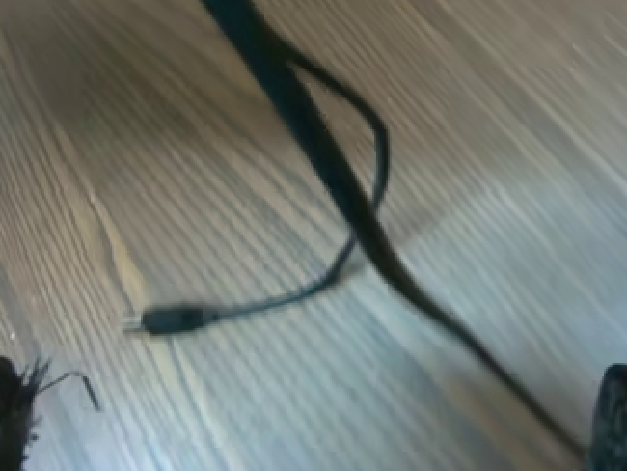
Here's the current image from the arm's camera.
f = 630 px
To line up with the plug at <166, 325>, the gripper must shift left.
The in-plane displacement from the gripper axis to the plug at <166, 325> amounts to 8.2 cm left and 14.3 cm down.
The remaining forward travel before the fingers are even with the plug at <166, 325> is 19.3 cm.
